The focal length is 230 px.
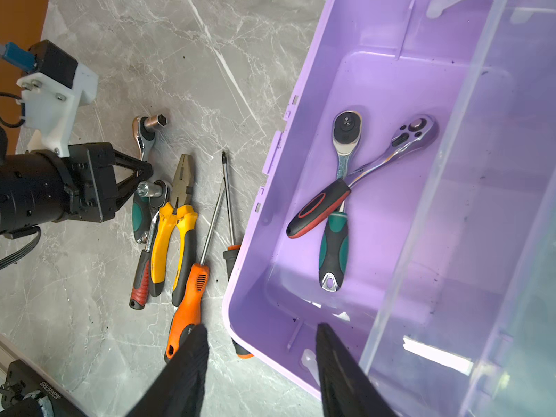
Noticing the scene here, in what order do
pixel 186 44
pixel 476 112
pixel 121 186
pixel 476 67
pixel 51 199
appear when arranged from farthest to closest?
pixel 186 44 > pixel 121 186 > pixel 476 112 > pixel 51 199 > pixel 476 67

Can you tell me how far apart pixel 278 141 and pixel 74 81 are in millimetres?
196

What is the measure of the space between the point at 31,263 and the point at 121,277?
8.31 inches

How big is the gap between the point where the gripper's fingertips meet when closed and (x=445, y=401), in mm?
130

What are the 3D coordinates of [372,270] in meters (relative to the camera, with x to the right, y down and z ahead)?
(0.083, 0.052, 0.218)

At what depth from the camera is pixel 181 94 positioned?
11.62 inches

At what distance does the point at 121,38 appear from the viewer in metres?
0.337

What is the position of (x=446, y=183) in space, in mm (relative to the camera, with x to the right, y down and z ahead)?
(140, -20, 205)

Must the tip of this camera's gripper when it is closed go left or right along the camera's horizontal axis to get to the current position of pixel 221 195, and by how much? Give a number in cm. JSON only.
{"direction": "left", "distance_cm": 5.8}

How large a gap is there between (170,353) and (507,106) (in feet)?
1.220

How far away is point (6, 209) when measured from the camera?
155mm

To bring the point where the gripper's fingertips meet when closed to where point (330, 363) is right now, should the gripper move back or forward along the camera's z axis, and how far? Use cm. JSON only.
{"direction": "back", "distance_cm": 1.7}

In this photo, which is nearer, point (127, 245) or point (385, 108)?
point (385, 108)

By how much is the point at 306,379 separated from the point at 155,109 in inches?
13.11

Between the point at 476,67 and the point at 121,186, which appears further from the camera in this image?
the point at 121,186

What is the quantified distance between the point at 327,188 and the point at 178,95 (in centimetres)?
23.2

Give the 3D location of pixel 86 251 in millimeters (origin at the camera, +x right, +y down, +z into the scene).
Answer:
(-285, 59, 328)

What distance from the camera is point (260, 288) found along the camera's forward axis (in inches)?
9.17

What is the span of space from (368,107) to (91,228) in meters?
0.394

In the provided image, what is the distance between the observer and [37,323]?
35.2 cm

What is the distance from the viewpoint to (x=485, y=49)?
120mm

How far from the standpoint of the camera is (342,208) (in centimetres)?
21.5

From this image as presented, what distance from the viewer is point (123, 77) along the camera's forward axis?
1.082 feet

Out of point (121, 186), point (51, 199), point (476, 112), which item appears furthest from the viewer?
point (121, 186)

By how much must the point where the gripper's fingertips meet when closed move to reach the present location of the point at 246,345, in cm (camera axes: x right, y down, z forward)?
(-1.6, 4.6, 7.8)

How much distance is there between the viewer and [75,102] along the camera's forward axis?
200 mm
